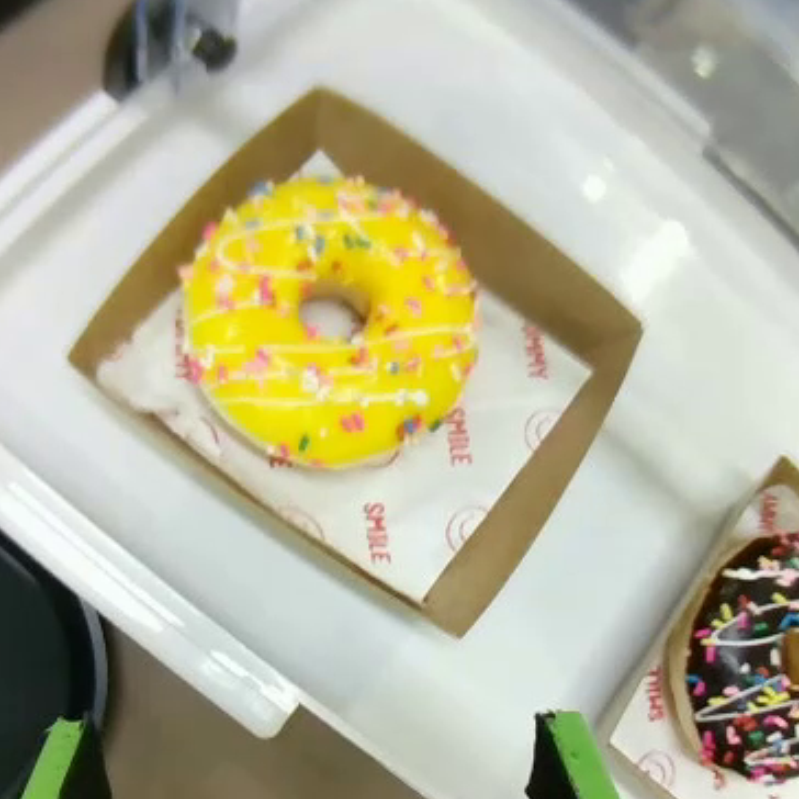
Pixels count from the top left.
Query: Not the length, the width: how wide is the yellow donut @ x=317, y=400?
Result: 89 millimetres
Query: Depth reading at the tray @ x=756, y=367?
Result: 313 millimetres
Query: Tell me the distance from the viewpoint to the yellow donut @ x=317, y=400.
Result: 227 millimetres
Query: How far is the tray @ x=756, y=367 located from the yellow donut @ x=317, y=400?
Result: 203 millimetres
